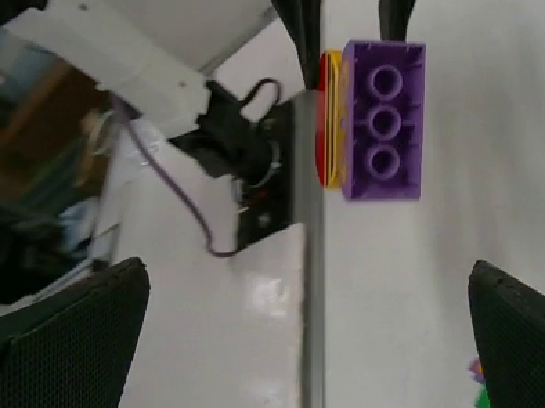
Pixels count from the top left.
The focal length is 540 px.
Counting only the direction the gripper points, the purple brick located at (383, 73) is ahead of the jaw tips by 10.0 cm.
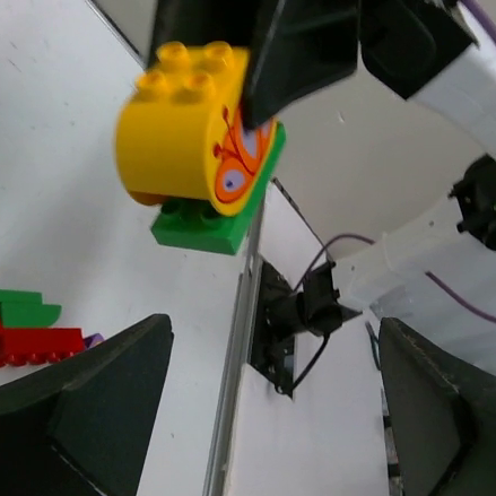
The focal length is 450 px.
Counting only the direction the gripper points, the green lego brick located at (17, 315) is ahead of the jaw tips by 10.0 cm.
